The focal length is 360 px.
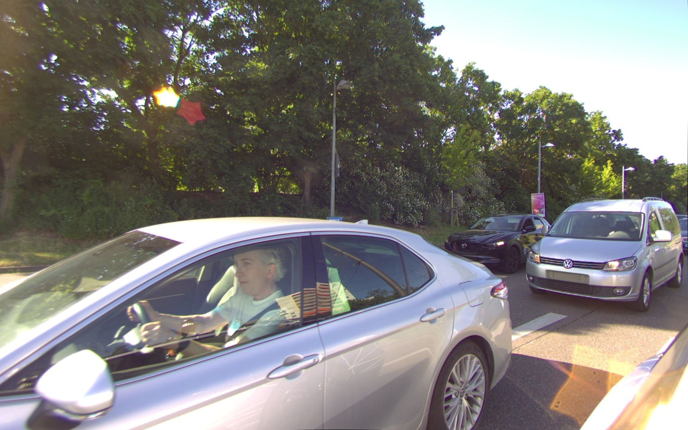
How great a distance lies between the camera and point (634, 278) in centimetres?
539

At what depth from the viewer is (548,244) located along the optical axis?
20.7 ft

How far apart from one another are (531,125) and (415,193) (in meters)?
11.9

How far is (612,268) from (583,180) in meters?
36.5

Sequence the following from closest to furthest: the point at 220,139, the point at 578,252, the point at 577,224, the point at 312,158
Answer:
1. the point at 578,252
2. the point at 577,224
3. the point at 220,139
4. the point at 312,158

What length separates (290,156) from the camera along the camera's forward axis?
53.0 ft

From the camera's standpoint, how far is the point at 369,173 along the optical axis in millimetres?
21723

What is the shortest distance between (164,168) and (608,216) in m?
15.8

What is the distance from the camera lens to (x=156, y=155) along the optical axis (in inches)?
684

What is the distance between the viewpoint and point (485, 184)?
26788mm

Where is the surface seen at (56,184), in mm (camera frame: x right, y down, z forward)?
(-10526, -935, 13211)

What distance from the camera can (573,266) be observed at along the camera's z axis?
5844mm

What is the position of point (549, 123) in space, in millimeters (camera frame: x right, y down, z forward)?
(17593, -7075, 29811)

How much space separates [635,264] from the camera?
5.54 m

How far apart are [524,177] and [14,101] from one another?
1274 inches

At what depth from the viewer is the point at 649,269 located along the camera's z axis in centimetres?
556

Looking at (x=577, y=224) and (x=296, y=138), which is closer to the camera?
(x=577, y=224)

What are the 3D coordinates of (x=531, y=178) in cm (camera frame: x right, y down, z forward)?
(1654, -267, 3062)

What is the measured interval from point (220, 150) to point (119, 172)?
6.76 meters

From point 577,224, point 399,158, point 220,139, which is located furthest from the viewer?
point 399,158

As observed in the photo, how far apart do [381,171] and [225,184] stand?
34.1 ft

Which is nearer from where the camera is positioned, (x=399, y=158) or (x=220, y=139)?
(x=220, y=139)
